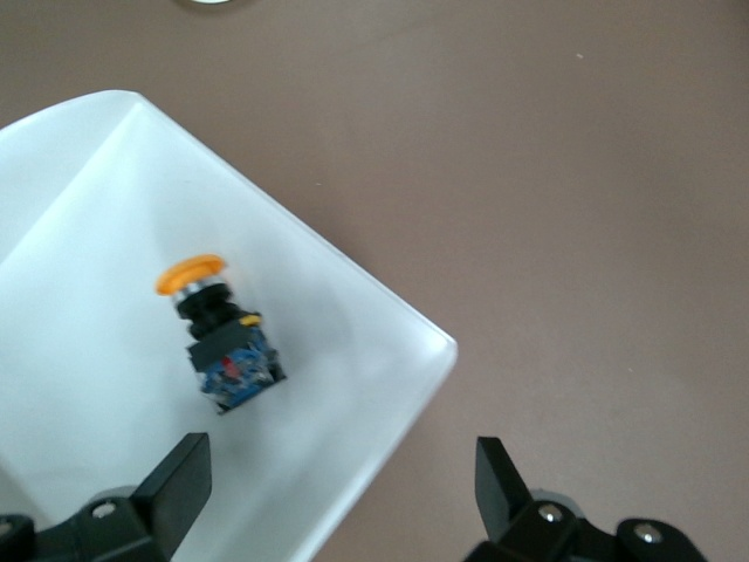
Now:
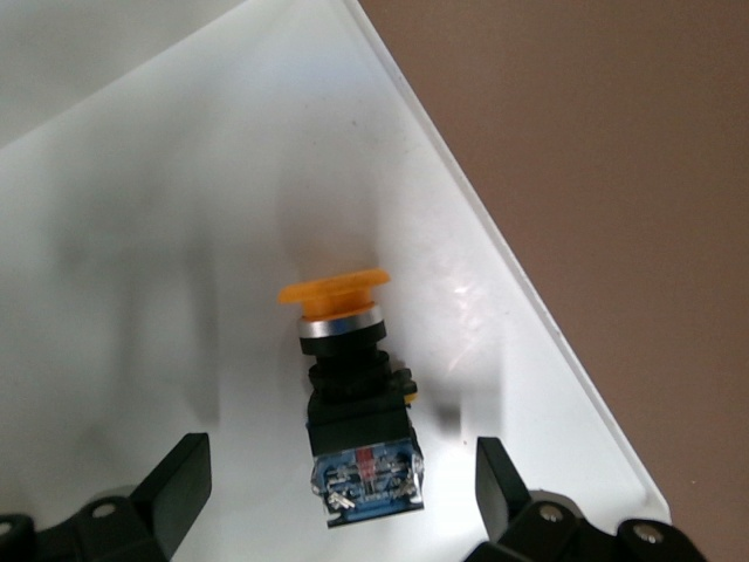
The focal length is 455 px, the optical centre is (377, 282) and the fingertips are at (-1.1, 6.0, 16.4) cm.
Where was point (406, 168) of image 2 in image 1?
[225, 194]
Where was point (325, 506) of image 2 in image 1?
[214, 403]
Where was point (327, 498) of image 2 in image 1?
[213, 397]
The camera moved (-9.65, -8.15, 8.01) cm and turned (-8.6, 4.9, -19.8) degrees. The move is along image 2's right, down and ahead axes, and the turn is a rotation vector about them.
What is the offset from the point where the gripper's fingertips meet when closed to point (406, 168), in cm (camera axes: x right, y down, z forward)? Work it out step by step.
In image 1: (225, 194)
Lens distortion: small
Corrected for the turn = (225, 194) rotated by (8.6, -4.9, 19.8) degrees = (227, 60)
Parallax in x = 227 − 406 = -179 px
Pixels from centre = 227 − 377 = -150 px
Depth = (focal length × move right − pixels from centre × move ahead) / parallax = (455 × (-9.65) − (-150) × 8.01) / (-179) = (-4390.75 − (-1201.5)) / (-179) = -3189.25 / (-179) = 17.8 cm
Right of the camera = (x − centre x) × depth / focal length = (406 − 377) × 17.8 / 455 = 1.1 cm
Down from the camera = (y − centre y) × depth / focal length = (168 − 282) × 17.8 / 455 = -4.5 cm
From the fingertips = (right, down, depth) − fingertips = (1.1, -4.5, 17.8) − (-1.1, 6.0, 16.4) = (2.2, -10.5, 1.4) cm
Between the fingers? no
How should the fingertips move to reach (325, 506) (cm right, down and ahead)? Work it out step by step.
In image 1: (214, 403)
Lens distortion: small
Corrected for the turn = (214, 403) rotated by (8.6, -4.9, 19.8) degrees = (152, 267)
Parallax in y = 267 − 506 = -239 px
Pixels from centre = 267 − 282 = -15 px
Depth = (focal length × move down − pixels from centre × move ahead) / parallax = (455 × (-8.15) − (-15) × 8.01) / (-239) = (-3708.25 − (-120.15)) / (-239) = -3588.1 / (-239) = 15.0 cm
Right of the camera = (x − centre x) × depth / focal length = (325 − 377) × 15.0 / 455 = -1.7 cm
Down from the camera = (y − centre y) × depth / focal length = (506 − 282) × 15.0 / 455 = 7.4 cm
From the fingertips = (right, down, depth) − fingertips = (-1.7, 7.4, 15.0) − (-1.1, 6.0, 16.4) = (-0.6, 1.4, -1.4) cm
Between the fingers? maybe
